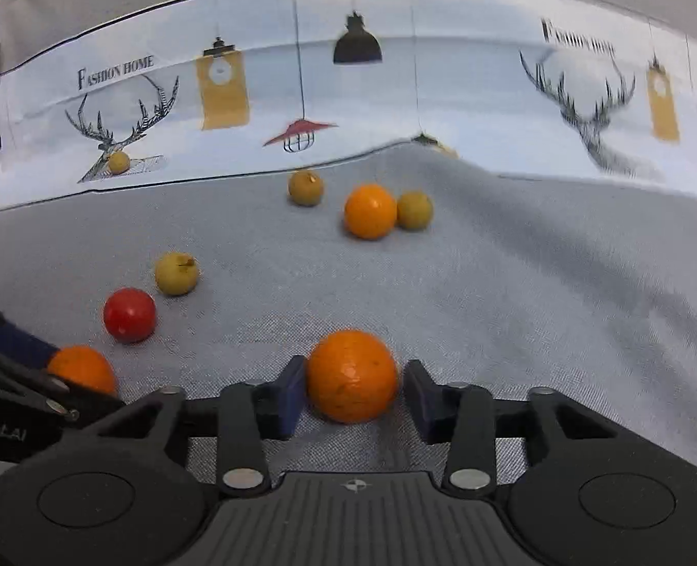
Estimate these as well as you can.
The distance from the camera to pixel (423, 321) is 18.7 cm.
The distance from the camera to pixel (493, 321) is 18.3 cm.
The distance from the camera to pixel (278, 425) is 9.3 cm.
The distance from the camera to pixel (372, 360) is 12.9 cm.
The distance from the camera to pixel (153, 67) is 38.4 cm.
